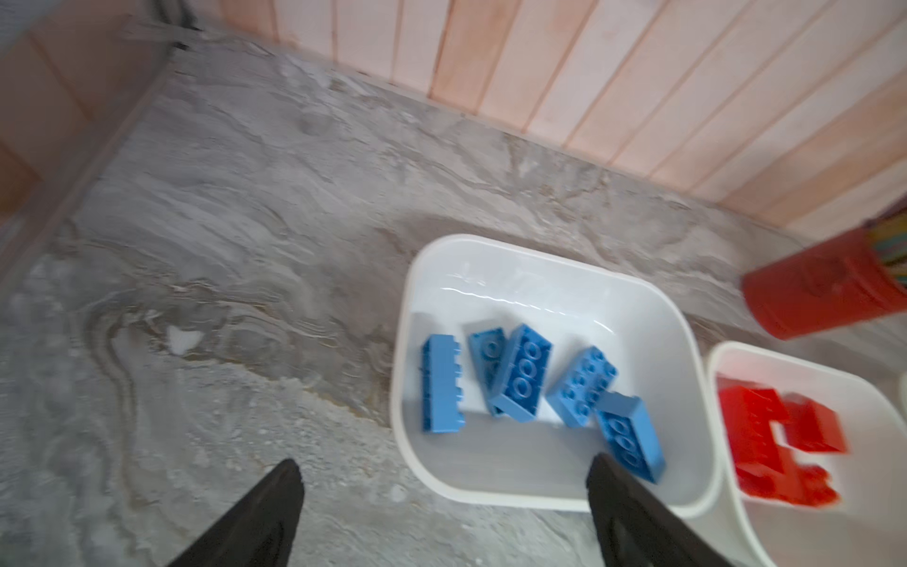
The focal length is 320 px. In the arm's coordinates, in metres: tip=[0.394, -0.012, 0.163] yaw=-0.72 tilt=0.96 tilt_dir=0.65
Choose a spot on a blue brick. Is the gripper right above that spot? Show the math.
Blue brick: at (442, 418)
Spot straight below the gripper: (386, 465)
Gap right in the image ~ 0.031 m
Gap up in the image ~ 0.026 m
Image right, in the arm's axes = (cos(yaw), sin(yaw)) = (cos(-0.72), sin(-0.72)) = (0.752, -0.659)
Image up, in the arm's axes = (-sin(yaw), cos(yaw)) = (0.659, 0.752)
Move = gap right * image right + gap up * image up = 0.031 * (0.752, -0.659) + 0.026 * (0.659, 0.752) = (0.040, -0.001) m
Goal = tip + move = (0.394, -0.012) + (0.040, -0.001) = (0.434, -0.013) m
Distance to move = sqrt(0.040**2 + (-0.001)**2) = 0.040 m
Lined up (within 0.02 m)? 0.040 >= 0.02, so no
